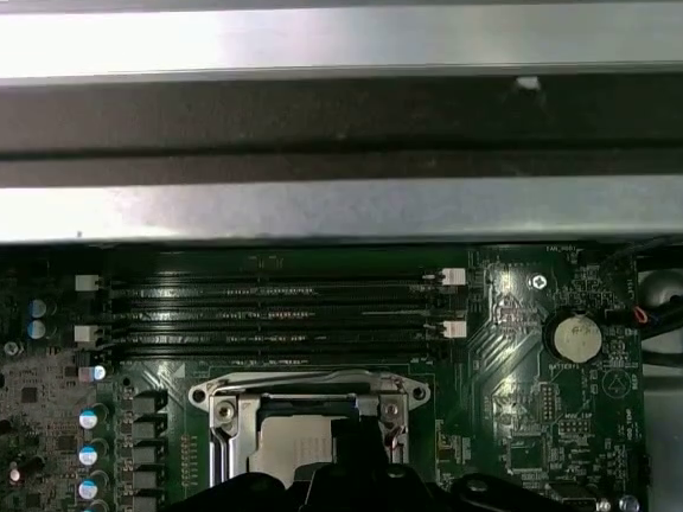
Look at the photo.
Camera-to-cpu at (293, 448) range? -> 0.191m
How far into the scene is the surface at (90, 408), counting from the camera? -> 0.193m
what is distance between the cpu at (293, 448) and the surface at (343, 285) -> 0.070m
